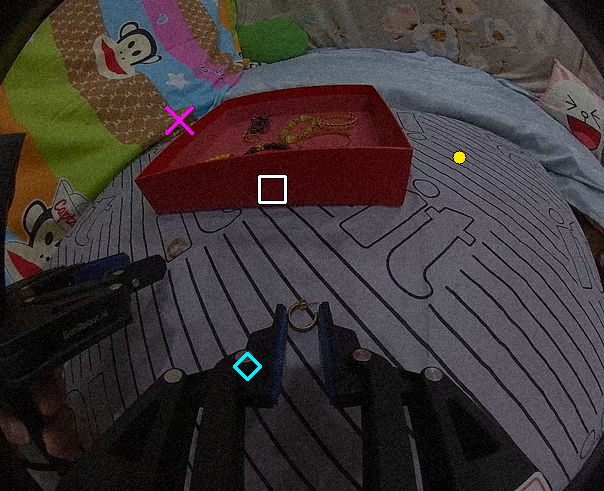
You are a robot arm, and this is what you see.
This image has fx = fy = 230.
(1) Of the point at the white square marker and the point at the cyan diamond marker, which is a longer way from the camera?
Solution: It would be the point at the white square marker.
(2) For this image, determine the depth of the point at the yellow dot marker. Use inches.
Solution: Roughly 8.2 in from the viewpoint.
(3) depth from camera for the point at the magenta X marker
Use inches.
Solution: The depth is 14.0 in.
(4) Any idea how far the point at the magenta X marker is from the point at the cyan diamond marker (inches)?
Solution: roughly 18.5 in
